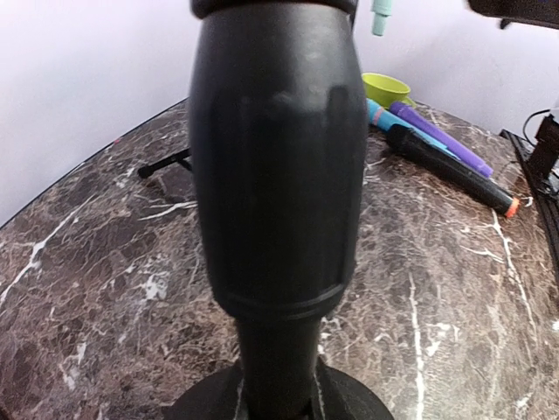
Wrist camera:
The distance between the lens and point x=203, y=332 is 232 mm.
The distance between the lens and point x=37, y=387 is 167 mm.
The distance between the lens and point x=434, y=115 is 621 mm.
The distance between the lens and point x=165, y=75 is 510 mm.
